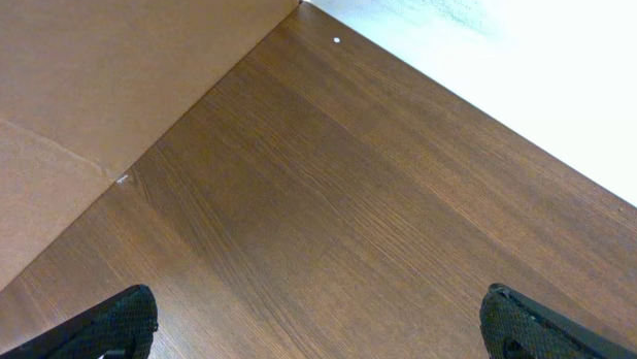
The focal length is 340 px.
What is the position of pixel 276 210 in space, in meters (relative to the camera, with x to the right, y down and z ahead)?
(-0.059, 0.045, 0.475)

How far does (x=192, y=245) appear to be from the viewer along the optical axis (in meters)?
0.47

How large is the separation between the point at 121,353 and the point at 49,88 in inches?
16.02

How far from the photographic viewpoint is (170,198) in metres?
0.50

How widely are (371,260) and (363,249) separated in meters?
0.02

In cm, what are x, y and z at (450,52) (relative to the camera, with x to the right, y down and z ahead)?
(17.8, -17.1, 44.5)

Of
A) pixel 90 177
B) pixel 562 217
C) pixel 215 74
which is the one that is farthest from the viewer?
pixel 215 74

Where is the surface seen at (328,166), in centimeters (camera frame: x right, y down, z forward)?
(1.4, -1.9, 48.7)

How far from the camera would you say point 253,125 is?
1.719 ft

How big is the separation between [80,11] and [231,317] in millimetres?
387

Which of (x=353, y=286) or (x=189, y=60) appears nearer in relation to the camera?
(x=353, y=286)

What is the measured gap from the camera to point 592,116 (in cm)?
36.5

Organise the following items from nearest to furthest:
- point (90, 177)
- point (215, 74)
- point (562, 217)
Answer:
point (562, 217) → point (90, 177) → point (215, 74)

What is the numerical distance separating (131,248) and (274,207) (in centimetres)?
21.7

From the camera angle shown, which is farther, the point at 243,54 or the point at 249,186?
the point at 243,54

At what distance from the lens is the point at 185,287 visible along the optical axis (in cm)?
45.6

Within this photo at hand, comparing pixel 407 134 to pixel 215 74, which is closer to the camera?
pixel 407 134

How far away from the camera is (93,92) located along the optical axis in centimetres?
41.0

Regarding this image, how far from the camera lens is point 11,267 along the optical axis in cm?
47.9

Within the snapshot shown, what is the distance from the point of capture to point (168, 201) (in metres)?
0.50

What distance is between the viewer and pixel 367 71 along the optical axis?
53.0 cm

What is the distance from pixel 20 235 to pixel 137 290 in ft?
1.70

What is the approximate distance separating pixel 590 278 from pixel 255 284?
420 mm
